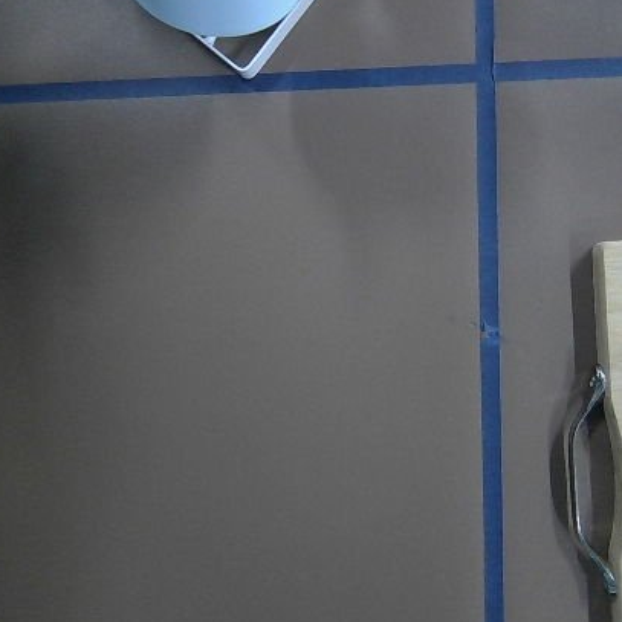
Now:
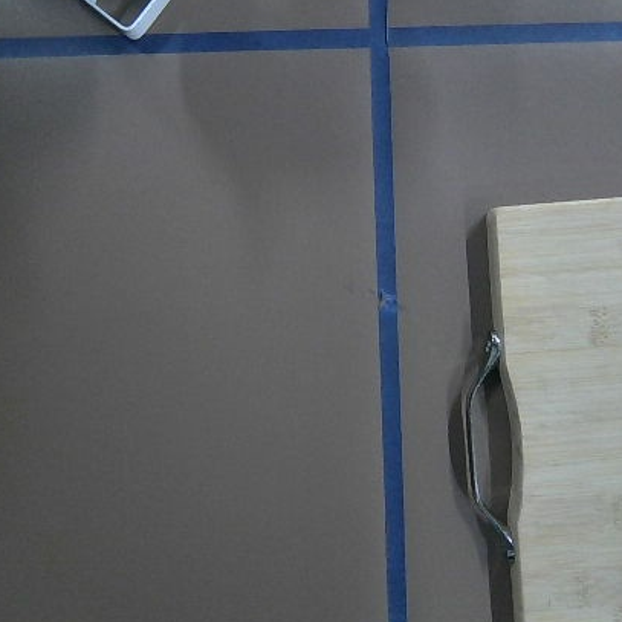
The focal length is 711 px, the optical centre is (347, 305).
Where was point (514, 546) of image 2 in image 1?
[616, 583]
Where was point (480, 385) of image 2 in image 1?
[584, 420]
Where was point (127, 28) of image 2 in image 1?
[242, 68]
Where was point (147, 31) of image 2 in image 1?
[260, 71]
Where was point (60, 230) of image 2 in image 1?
[176, 260]
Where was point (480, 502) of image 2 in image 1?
[582, 537]
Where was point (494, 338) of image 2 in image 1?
[599, 373]
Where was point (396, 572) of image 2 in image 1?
[494, 603]
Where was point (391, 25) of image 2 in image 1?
[498, 60]
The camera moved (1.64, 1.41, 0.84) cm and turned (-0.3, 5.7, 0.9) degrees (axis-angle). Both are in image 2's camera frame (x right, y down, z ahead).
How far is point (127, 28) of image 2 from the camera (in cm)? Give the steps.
Same point in image 1: (242, 68)
Lens distortion: small
Corrected for the turn = (242, 68) rotated by (0.3, -5.7, -0.9) degrees = (164, 61)
Shift in x = 164 - 127 = 37 px
Pixels from centre = 164 - 347 = -183 px
Depth = (focal length · move right - pixels from centre · move ahead) / shift = (711 · 1.64 - (-183) · 0.84) / 37 = (1166.04 - (-153.72)) / 37 = 1319.76 / 37 = 35.7 cm
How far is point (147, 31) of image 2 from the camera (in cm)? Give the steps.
Same point in image 1: (260, 71)
Lens distortion: small
Corrected for the turn = (260, 71) rotated by (0.3, -5.7, -0.9) degrees = (183, 65)
Shift in x = 183 - 147 = 36 px
Pixels from centre = 183 - 347 = -164 px
Depth = (focal length · move right - pixels from centre · move ahead) / shift = (711 · 1.64 - (-164) · 0.84) / 36 = (1166.04 - (-137.76)) / 36 = 1303.8 / 36 = 36.2 cm
